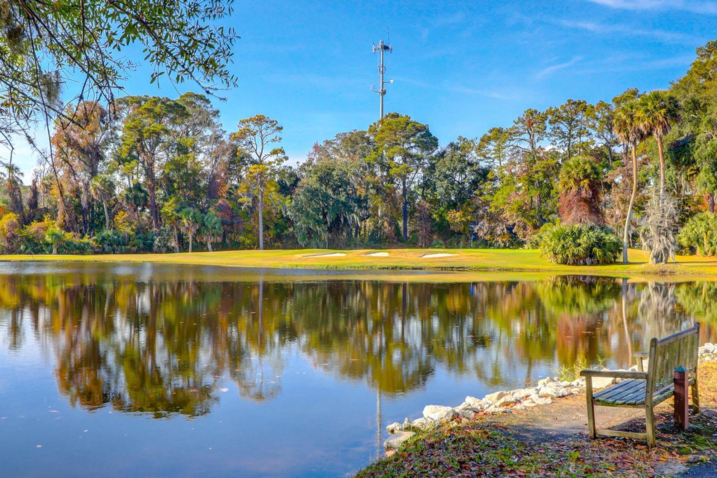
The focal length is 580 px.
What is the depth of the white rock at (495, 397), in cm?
853.1
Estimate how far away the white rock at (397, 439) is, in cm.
695.7
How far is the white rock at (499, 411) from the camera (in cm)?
770.3
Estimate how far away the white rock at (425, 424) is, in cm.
732.4
